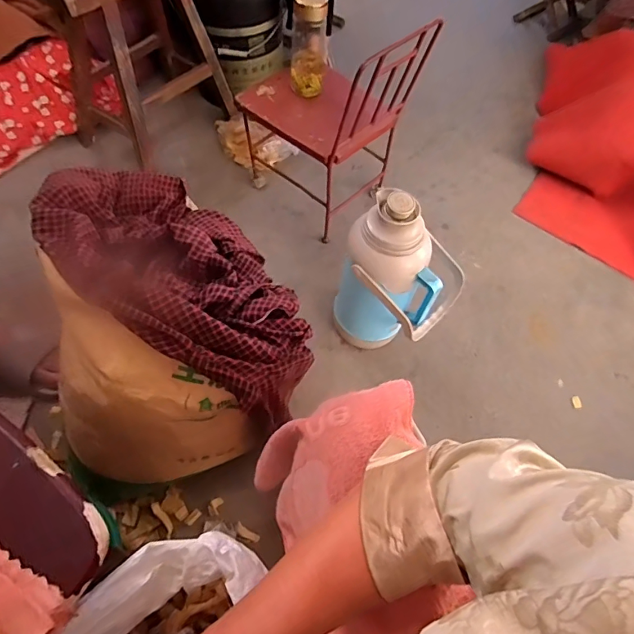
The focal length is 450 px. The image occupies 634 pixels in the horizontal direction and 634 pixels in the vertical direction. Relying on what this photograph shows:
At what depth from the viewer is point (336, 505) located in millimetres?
409

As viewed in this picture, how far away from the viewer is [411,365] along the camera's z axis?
985 mm

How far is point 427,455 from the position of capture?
342 millimetres

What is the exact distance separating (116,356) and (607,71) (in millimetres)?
1375

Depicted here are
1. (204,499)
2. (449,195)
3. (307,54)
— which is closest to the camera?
(204,499)

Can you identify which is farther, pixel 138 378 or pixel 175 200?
pixel 175 200

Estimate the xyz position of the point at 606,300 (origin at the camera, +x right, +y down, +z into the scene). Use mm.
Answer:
(733, -43, 1077)

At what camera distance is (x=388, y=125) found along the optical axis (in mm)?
1012

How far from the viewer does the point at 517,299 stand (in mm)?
1073

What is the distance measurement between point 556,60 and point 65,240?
1447 millimetres

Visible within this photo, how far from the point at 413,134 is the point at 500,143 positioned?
32.9 cm

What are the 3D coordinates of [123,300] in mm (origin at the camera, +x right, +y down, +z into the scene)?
(-229, -20, 553)

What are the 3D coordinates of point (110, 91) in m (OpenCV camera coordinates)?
(-0.559, -0.617, 1.263)

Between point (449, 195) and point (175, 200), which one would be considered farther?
point (449, 195)

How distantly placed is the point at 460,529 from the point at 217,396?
398 mm

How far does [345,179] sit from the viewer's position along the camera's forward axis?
4.294ft

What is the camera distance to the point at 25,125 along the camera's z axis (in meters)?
1.204

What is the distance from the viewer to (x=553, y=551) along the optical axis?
0.226m

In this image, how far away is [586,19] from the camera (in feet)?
5.822

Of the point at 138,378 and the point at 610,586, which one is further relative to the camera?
the point at 138,378

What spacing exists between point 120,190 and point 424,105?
0.938m

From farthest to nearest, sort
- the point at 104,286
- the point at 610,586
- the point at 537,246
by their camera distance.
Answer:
the point at 537,246, the point at 104,286, the point at 610,586

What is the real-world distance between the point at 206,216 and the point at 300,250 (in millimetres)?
450
